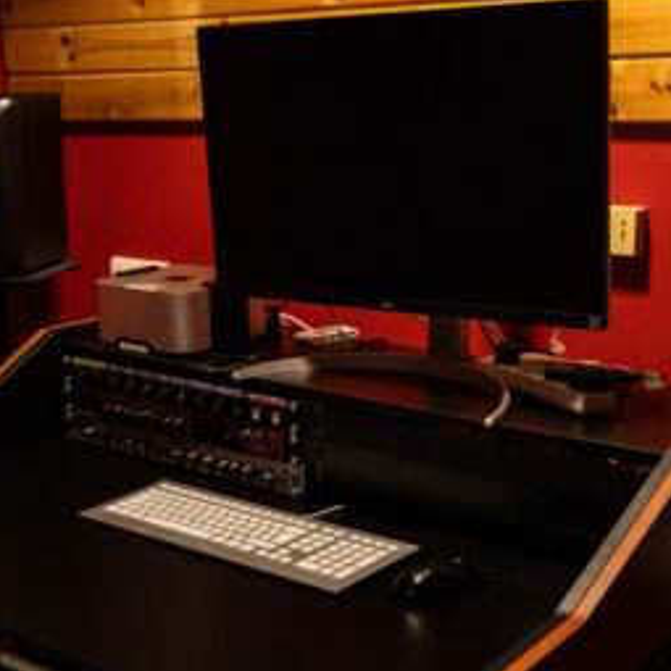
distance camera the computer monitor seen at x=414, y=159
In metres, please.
2.589 metres.
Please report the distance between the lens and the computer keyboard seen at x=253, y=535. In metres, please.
2.612 metres.
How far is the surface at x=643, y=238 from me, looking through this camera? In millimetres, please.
2919 millimetres.
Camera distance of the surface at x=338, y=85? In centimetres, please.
263.9 centimetres.
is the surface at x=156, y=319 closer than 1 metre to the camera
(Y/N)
N.
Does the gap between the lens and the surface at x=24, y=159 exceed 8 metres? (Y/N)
N.
